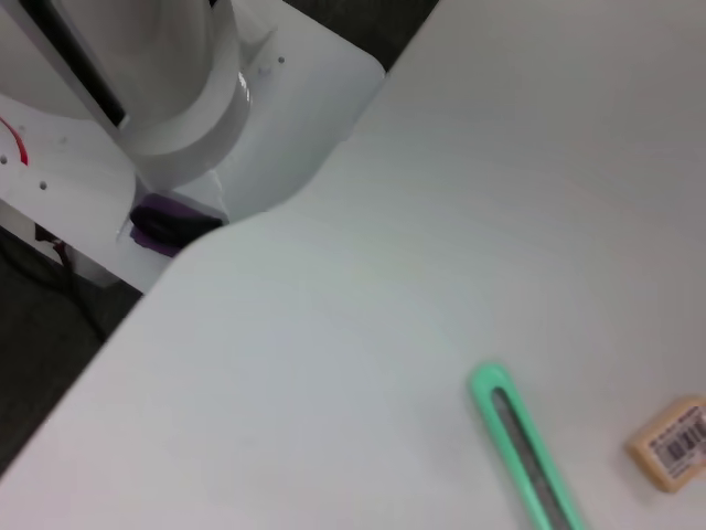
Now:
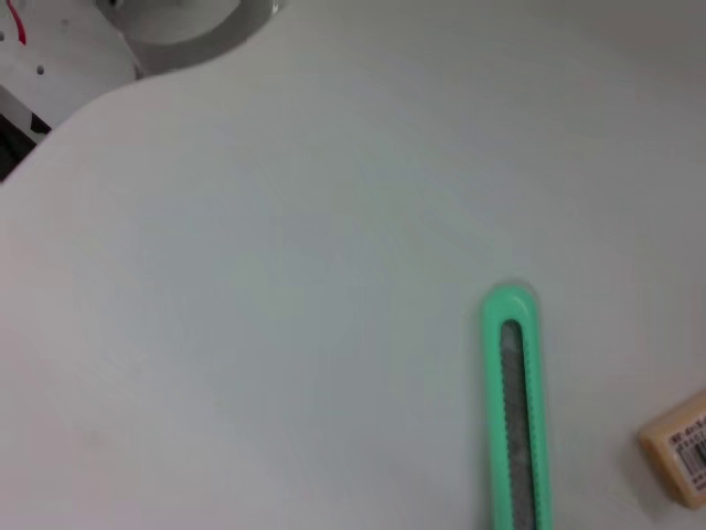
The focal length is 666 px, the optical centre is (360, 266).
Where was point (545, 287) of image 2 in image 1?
[543, 343]
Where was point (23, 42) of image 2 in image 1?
[25, 163]
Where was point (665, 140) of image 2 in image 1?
[613, 227]
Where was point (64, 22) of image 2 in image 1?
[62, 141]
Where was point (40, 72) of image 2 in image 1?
[43, 187]
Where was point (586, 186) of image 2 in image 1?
[562, 266]
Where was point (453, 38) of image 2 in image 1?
[452, 170]
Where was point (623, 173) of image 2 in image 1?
[587, 254]
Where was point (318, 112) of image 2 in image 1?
[362, 234]
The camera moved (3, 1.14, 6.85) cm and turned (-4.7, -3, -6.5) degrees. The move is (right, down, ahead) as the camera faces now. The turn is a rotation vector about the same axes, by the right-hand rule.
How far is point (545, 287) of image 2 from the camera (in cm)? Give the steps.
Same point in image 1: (543, 343)
Lens distortion: small
With the camera's turn undone = (543, 343) rotated by (4.7, 3, 6.5) degrees = (573, 311)
Parallax in x = 573 - 545 = 28 px
Pixels from centre = 573 - 360 = 213 px
Depth = (focal length · move right - pixels from centre · move ahead) / parallax = (666 · 3 - 213 · 6.85) / 28 = (1998 - 1459.05) / 28 = 538.95 / 28 = 19.2 cm
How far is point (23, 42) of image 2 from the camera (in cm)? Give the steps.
Same point in image 1: (25, 163)
Lens distortion: small
With the camera's turn undone = (25, 163) rotated by (4.7, 3, 6.5) degrees = (79, 74)
Parallax in x = 79 - 23 = 56 px
Pixels from centre = 79 - 360 = -281 px
Depth = (focal length · move right - pixels from centre · move ahead) / parallax = (666 · 3 - (-281) · 6.85) / 56 = (1998 - (-1924.85)) / 56 = 3922.85 / 56 = 70.1 cm
